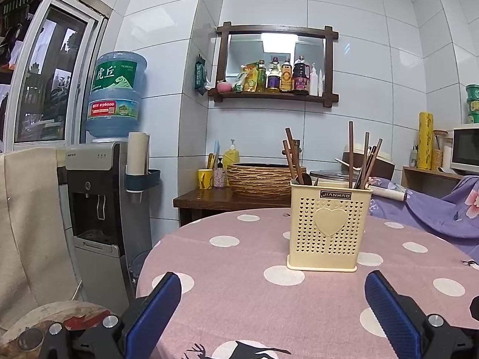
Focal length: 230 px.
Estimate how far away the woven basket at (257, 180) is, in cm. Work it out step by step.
True span ≈ 14.1 cm
Edges: (258, 163), (258, 196)
Span in pixels = 196 − 163 = 33 px
Depth = focal length × true span ÷ span in pixels = 230 × 14.1 ÷ 33 = 98.3 cm
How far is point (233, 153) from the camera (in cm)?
128.1
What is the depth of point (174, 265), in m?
0.39
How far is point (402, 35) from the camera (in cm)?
111.6
